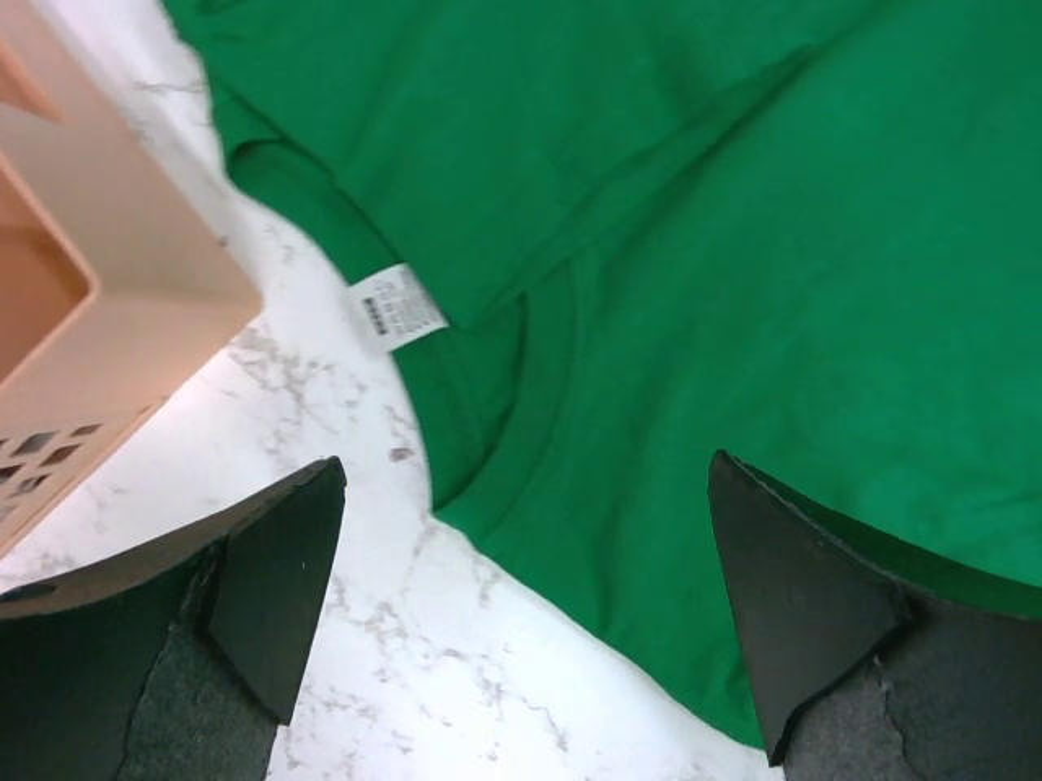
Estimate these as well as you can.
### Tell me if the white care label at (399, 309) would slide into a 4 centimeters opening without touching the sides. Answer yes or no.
yes

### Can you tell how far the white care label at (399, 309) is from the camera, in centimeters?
25.5 centimeters

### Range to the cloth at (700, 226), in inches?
9.4 inches

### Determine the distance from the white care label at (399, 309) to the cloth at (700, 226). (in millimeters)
121 millimeters

